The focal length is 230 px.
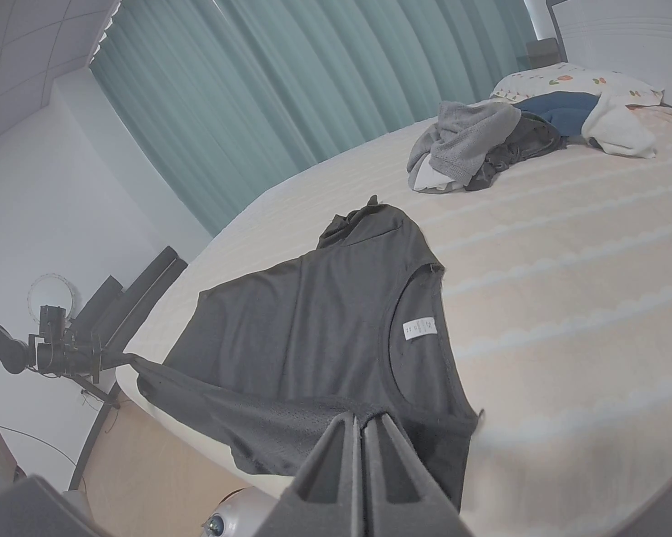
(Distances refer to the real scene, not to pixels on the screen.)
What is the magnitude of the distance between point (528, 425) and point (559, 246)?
0.646 feet

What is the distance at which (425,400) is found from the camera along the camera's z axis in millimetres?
162

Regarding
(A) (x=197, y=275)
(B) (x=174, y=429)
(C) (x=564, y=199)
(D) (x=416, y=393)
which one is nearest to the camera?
(D) (x=416, y=393)

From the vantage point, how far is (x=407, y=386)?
0.178 metres

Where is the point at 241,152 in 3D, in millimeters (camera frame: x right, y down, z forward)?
(-772, -949, 1782)

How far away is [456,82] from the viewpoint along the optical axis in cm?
105.6

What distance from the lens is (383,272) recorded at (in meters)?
0.313

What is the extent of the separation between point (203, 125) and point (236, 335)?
6.795 feet

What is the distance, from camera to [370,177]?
0.676 m

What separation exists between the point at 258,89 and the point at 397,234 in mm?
1690

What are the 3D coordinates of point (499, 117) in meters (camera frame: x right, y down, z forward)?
(0.271, -0.265, 0.311)

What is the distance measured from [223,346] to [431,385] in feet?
1.140

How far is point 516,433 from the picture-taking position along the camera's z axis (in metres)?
0.110

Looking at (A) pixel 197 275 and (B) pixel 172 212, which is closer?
(A) pixel 197 275

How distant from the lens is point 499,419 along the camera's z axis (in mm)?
124

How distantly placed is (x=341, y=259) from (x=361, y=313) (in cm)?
13.7

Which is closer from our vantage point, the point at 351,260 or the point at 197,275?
the point at 351,260

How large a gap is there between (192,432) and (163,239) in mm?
2555

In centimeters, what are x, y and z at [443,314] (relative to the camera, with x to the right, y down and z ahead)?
(10.9, 4.5, 22.0)

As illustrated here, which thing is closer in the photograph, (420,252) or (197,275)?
(420,252)

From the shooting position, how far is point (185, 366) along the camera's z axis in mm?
402

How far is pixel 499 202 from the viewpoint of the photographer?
302mm

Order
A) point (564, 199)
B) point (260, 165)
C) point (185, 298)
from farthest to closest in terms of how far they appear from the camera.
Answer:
point (260, 165)
point (185, 298)
point (564, 199)
